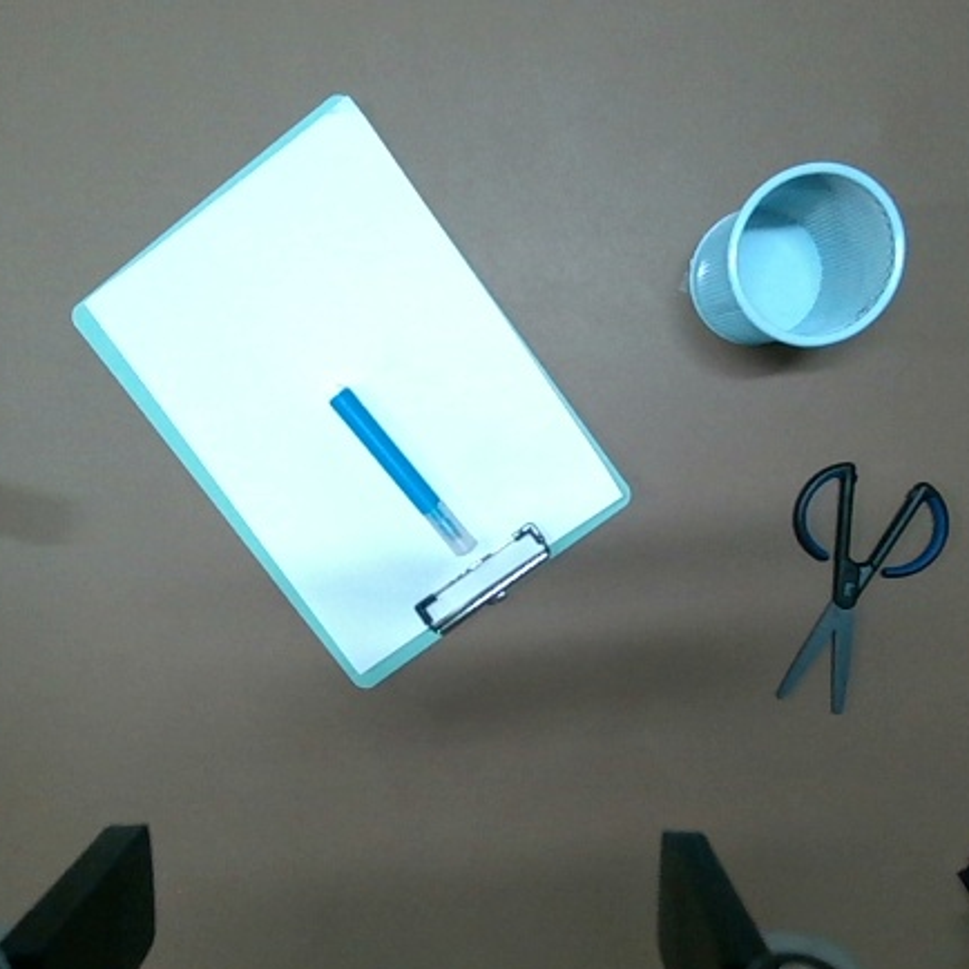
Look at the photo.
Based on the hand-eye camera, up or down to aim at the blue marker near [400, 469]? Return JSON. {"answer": "up"}
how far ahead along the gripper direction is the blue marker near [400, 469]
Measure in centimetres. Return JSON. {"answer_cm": 38.9}
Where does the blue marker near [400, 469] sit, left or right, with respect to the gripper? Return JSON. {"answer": "left"}
